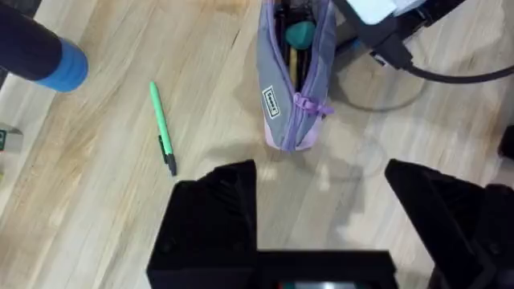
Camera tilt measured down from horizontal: 84 deg
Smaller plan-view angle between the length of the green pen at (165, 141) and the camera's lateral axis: 74 deg
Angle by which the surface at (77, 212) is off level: 0 deg
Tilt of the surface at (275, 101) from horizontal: 58 deg
